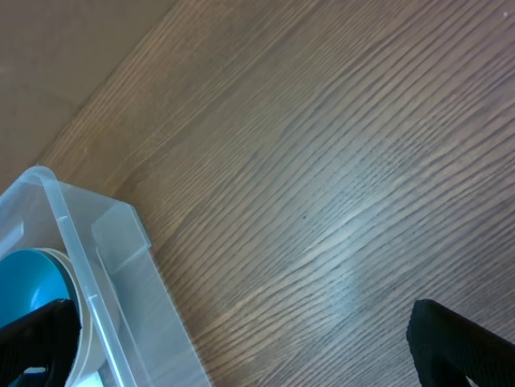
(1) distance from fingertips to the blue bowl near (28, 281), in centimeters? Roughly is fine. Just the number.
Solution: 44
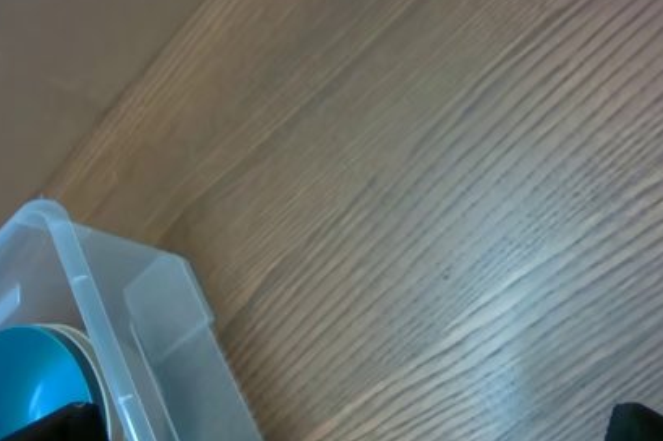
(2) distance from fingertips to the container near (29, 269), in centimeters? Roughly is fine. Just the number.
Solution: 38
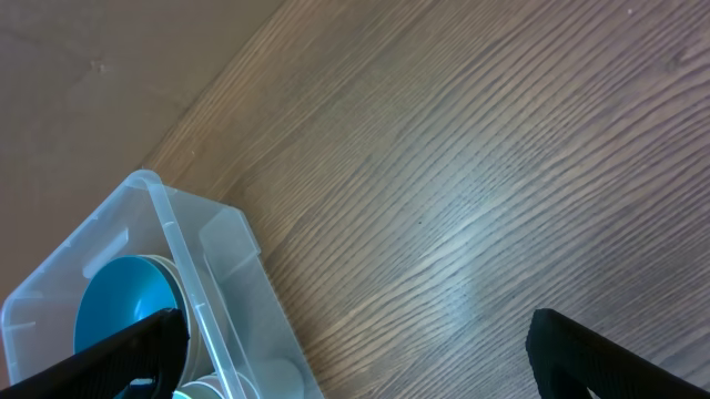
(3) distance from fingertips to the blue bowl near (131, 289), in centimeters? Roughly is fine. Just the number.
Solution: 44
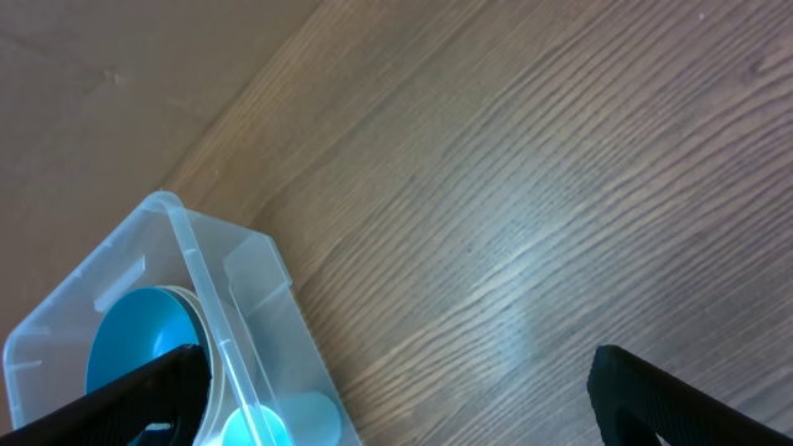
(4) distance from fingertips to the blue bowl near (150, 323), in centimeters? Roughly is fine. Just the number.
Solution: 44
